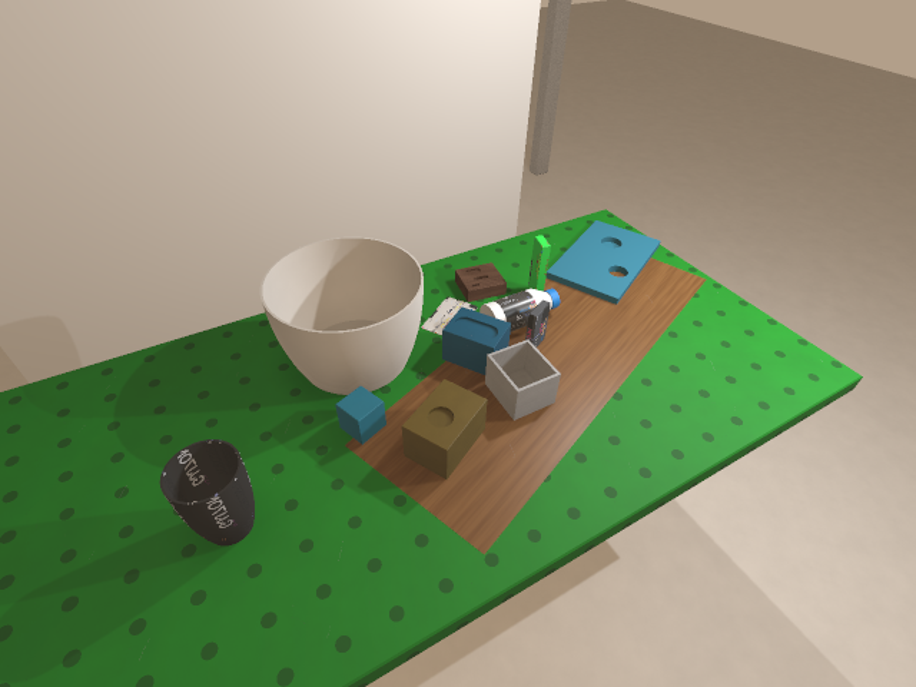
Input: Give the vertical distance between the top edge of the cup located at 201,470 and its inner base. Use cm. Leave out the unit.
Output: 9.9
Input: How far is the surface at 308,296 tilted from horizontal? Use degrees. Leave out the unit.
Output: 78
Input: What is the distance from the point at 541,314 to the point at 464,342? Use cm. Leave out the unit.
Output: 11.4
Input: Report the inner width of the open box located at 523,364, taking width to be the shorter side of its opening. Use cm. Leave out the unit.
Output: 5.6
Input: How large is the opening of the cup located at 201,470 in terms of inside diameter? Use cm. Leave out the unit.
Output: 6.6
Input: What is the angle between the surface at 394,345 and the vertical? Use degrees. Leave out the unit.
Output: 8
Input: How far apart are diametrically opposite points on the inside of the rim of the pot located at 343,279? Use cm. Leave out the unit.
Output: 19.3
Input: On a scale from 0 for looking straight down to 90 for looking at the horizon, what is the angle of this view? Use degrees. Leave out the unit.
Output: 47
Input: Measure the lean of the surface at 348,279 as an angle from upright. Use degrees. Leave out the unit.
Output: 11
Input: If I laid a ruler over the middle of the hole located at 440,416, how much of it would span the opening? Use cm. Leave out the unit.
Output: 3.0
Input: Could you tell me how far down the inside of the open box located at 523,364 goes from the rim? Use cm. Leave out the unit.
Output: 5.0
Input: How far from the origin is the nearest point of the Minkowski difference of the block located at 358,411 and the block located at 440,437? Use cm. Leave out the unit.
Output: 4.6
